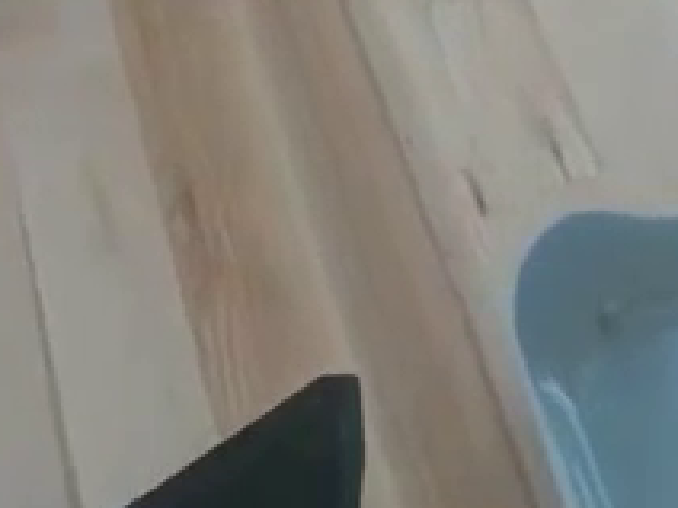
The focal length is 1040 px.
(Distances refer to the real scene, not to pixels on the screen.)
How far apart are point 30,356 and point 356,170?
0.373 feet

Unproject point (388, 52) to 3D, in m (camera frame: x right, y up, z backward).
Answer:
(0.017, 0.064, -0.331)

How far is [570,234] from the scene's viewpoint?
0.717 feet

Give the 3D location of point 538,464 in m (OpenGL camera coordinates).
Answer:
(0.054, -0.057, -0.277)

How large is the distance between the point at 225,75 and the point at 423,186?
3.12 inches

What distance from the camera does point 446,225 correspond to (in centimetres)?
30.6

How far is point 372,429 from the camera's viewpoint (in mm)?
292

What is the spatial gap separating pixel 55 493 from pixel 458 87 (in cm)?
16.8

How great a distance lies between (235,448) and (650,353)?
20.5cm

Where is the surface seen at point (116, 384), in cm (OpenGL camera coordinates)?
(-6.4, -3.9, -31.9)

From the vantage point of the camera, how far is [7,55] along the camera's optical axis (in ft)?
1.216

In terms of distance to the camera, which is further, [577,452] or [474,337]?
[474,337]

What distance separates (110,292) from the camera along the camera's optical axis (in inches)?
12.98

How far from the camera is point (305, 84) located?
1.099 feet

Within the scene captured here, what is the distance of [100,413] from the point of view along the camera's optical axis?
317 millimetres

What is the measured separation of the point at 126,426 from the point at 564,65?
6.65 inches

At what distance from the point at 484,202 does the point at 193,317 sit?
9.3 centimetres

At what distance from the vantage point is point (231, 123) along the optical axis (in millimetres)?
338

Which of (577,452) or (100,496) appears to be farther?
(100,496)

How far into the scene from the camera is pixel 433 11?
1.086ft
